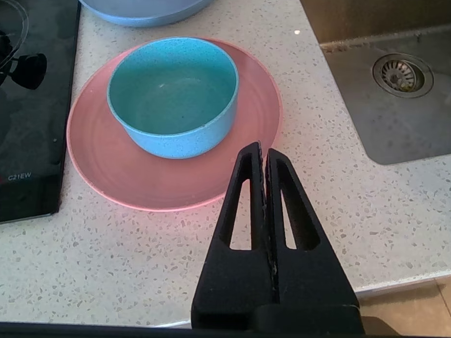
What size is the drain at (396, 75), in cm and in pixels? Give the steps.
Real span ≈ 10.4 cm
Edges: (373, 75), (432, 75)
Apparent span = 432 - 373 = 59 px
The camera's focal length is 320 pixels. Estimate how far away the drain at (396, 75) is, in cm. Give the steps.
Distance from the camera = focal length * real span / apparent span = 320 * 10.4 / 59 = 56.4 cm
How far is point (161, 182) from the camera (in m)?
0.234
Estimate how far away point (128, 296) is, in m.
0.212
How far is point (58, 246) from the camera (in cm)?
23.1
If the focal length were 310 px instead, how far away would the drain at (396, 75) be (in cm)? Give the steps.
Distance from the camera = focal length * real span / apparent span = 310 * 10.4 / 59 = 54.6 cm
